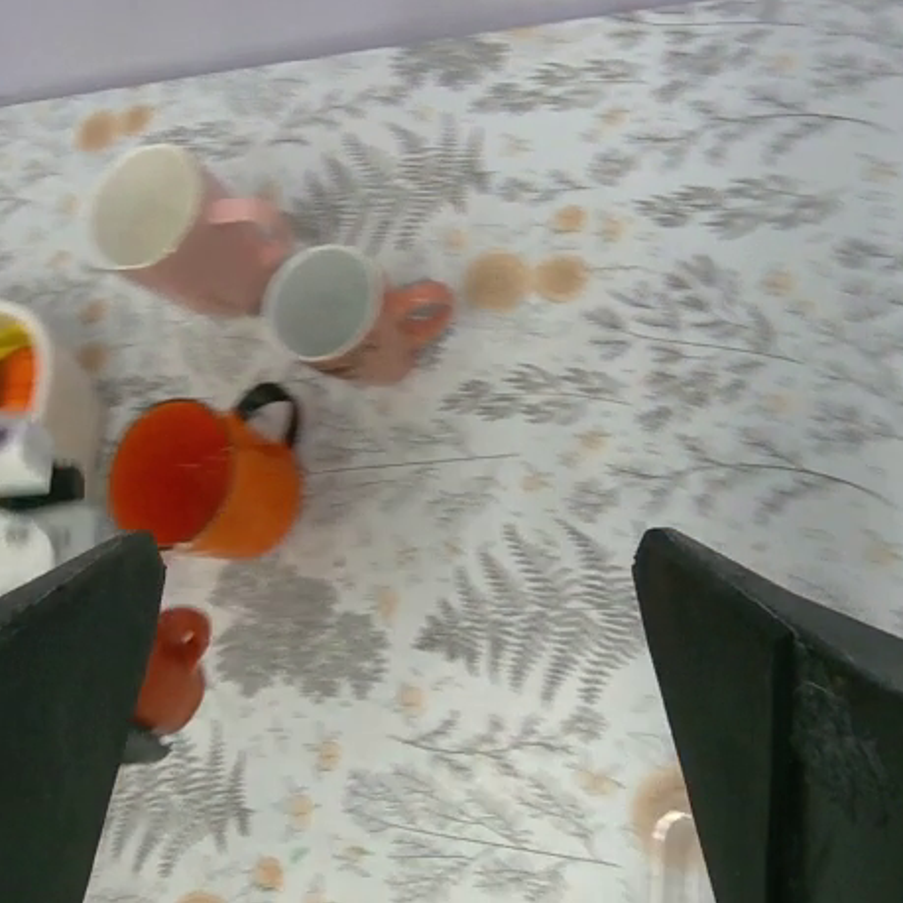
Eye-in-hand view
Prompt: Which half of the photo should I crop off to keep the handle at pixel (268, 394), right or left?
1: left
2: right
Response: 2: right

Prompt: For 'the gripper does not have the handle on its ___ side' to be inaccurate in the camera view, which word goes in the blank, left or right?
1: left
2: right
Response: 1: left

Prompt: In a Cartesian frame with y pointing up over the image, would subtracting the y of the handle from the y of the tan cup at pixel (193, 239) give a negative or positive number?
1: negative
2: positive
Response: 2: positive

